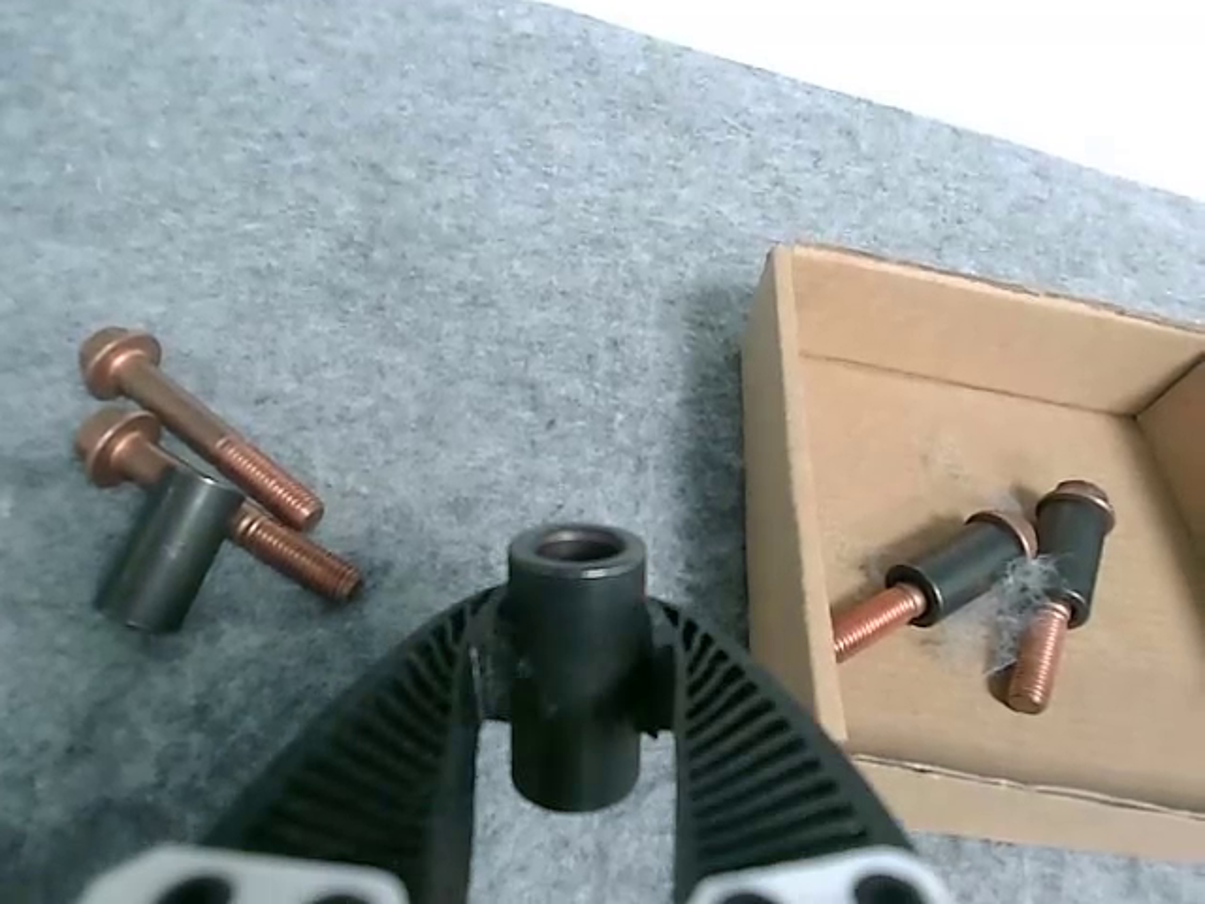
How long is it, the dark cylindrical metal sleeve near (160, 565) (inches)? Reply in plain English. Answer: In the real world, the longest dimension of the dark cylindrical metal sleeve near (160, 565) is about 1.3 inches.
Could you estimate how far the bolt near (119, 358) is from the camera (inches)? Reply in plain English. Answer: In camera coordinates, the bolt near (119, 358) has a depth of 8.3 inches.
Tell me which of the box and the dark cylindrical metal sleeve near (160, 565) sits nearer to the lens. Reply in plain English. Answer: Of the two, the box and the dark cylindrical metal sleeve near (160, 565), the one nearest the camera is the dark cylindrical metal sleeve.
